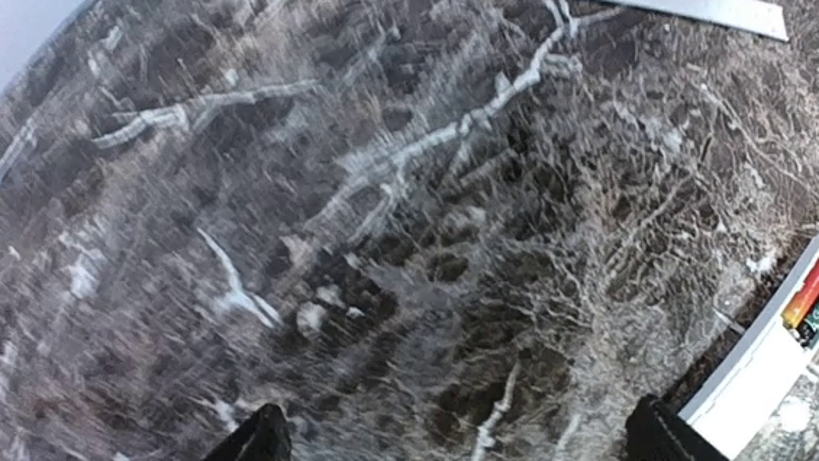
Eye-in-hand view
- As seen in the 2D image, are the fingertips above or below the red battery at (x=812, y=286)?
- below
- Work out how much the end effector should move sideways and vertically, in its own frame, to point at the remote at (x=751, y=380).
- right by 12.4 centimetres, then down by 6.3 centimetres
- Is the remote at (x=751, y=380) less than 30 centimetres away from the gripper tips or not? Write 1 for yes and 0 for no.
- 1
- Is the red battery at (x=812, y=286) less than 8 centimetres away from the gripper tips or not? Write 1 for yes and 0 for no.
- 0
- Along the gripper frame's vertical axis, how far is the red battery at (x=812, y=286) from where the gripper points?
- down by 3.6 centimetres
